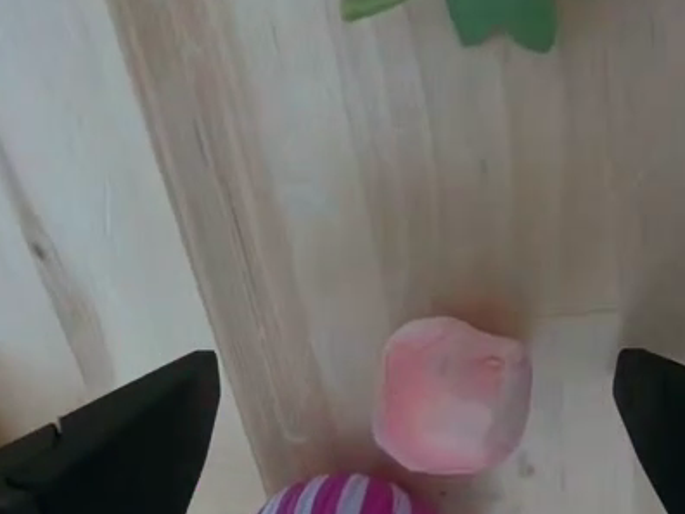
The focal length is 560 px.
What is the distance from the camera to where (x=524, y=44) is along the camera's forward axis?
0.096 metres

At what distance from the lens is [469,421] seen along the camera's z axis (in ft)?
0.318

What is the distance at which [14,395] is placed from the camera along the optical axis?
0.554 feet

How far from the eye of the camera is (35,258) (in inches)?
5.87

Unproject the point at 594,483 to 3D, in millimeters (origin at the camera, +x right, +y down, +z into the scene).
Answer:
(56, 50, 118)

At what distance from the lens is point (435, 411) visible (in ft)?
0.323

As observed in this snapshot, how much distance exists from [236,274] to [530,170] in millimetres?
68

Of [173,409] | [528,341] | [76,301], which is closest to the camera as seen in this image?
[173,409]

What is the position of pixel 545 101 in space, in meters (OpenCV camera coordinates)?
(0.036, -0.027, 0.098)

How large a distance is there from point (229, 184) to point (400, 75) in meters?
0.044

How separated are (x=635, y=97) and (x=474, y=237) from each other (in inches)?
1.46

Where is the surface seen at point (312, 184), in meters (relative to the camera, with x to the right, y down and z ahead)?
(-0.006, -0.015, 0.118)

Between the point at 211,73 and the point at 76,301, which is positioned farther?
the point at 76,301

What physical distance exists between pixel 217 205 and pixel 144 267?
2.8cm

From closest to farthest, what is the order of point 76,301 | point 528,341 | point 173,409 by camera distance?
point 173,409
point 528,341
point 76,301

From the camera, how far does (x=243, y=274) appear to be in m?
0.130

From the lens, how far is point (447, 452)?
99 millimetres

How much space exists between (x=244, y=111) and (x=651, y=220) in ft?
0.266

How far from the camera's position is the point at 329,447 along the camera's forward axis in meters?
0.138

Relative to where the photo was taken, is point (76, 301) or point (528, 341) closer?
point (528, 341)

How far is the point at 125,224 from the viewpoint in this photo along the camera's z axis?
13.6 centimetres

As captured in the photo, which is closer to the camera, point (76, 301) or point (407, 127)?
point (407, 127)

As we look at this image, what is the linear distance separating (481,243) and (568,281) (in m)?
0.018
